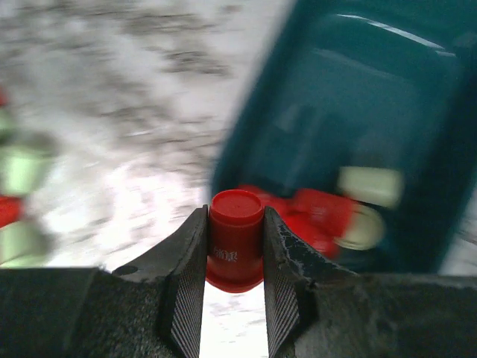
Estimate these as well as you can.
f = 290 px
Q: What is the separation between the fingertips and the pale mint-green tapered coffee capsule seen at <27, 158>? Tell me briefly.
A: Around 215 mm, I'd say.
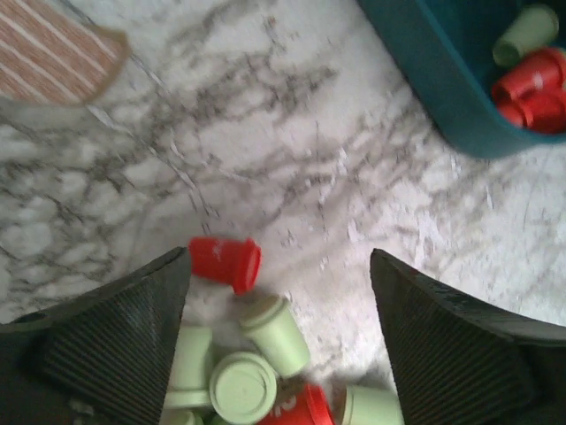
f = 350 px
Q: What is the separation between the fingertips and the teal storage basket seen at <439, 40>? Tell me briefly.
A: Around 181 mm, I'd say.
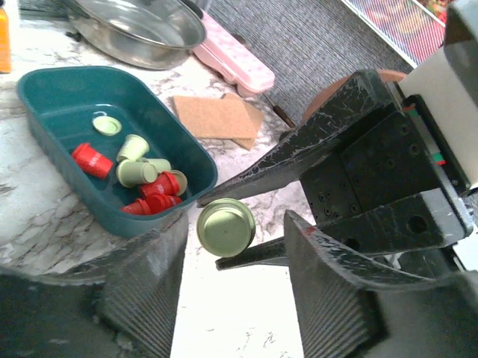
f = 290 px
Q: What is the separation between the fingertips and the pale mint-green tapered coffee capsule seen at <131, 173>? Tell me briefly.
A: Around 243 mm, I'd say.
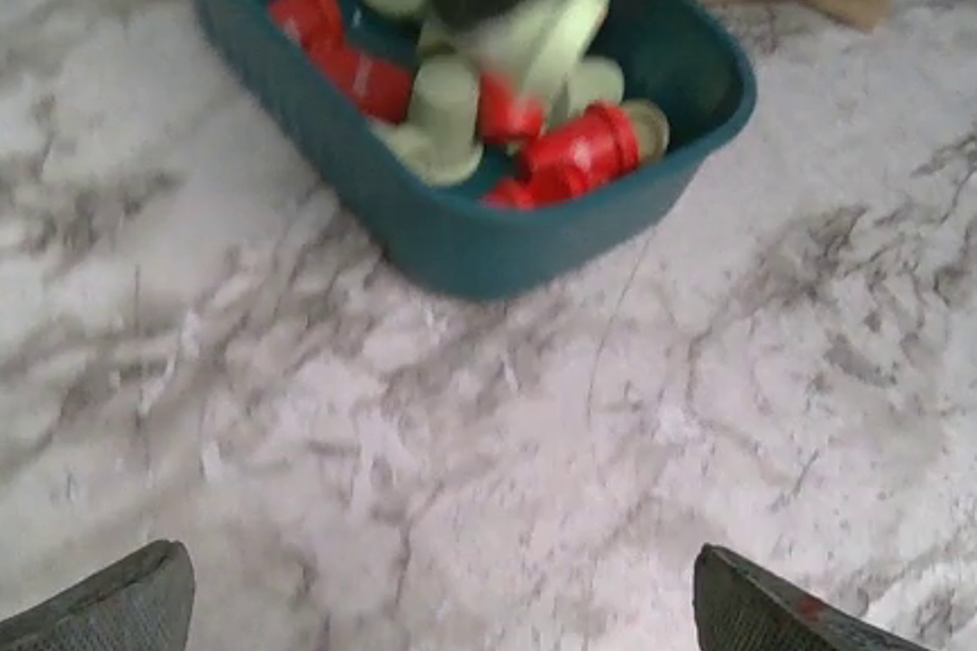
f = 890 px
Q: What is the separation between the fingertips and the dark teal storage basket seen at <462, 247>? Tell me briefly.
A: Around 182 mm, I'd say.
